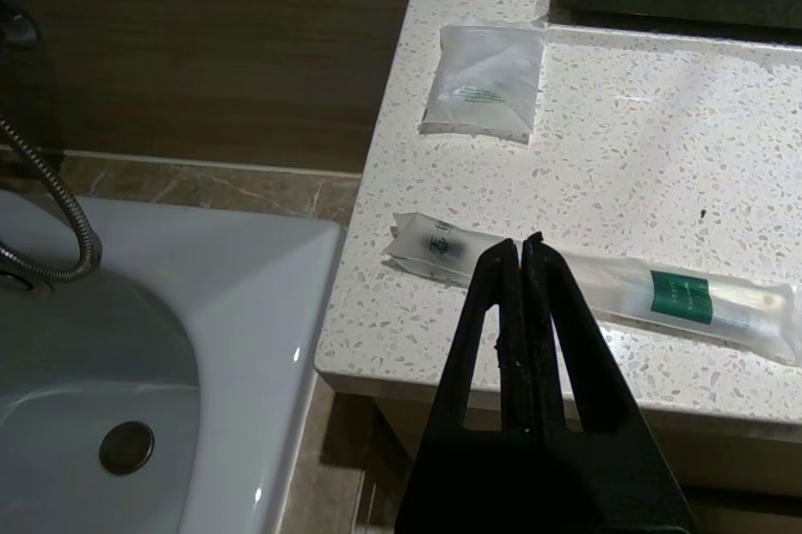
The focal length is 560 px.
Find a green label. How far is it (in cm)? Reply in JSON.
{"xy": [681, 293], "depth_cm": 26.2}
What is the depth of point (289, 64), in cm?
49.5
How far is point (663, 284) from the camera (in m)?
0.267
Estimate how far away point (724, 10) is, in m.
0.343
